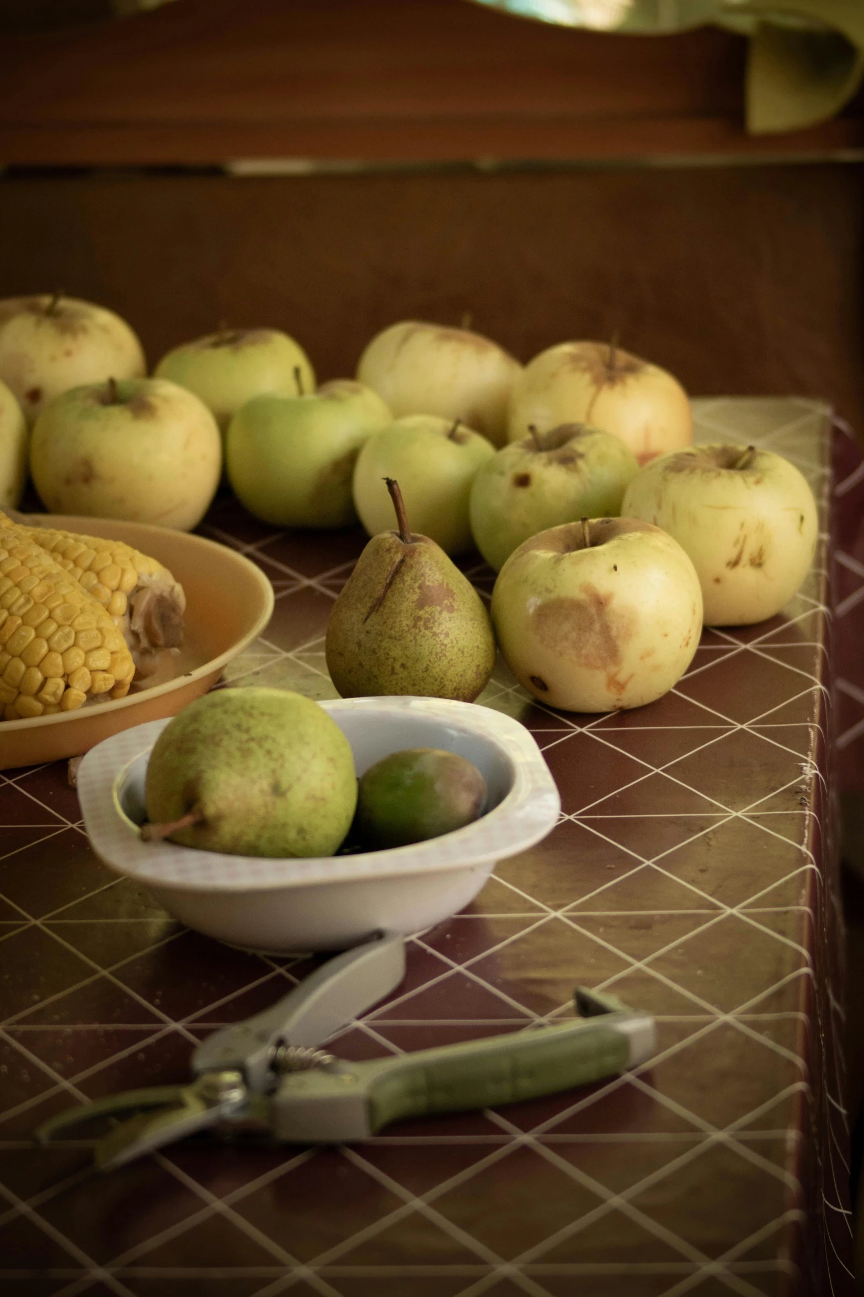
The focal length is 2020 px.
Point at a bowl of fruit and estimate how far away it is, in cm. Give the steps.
Location: (315, 812)
Endpoints: (86, 820), (556, 804)
Span in the image = sqrt((556 - 86)^2 + (820 - 804)^2) = 470 px
Real span: about 15.1 cm
Depth = focal length * real span / span in the image = 2020 * 15.1 / 470 = 64.9 cm
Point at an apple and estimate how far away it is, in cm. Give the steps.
Location: (598, 614)
Endpoints: (495, 627), (699, 601)
Span in the image = sqrt((699 - 495)^2 + (627 - 601)^2) = 206 px
Real span: about 8.4 cm
Depth = focal length * real span / span in the image = 2020 * 8.4 / 206 = 82.4 cm
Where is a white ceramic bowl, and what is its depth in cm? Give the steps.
Location: (331, 881)
Endpoints: (109, 865), (556, 803)
Span in the image = sqrt((556 - 109)^2 + (865 - 803)^2) = 451 px
Real span: about 14.4 cm
Depth = focal length * real span / span in the image = 2020 * 14.4 / 451 = 64.5 cm
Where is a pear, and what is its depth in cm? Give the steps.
Location: (409, 623)
Endpoints: (388, 477), (435, 695)
Span in the image = sqrt((435 - 388)^2 + (695 - 477)^2) = 223 px
Real span: about 8.9 cm
Depth = focal length * real span / span in the image = 2020 * 8.9 / 223 = 80.6 cm
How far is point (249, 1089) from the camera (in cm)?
58.9
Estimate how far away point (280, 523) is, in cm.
106.4
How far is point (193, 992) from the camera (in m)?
0.661
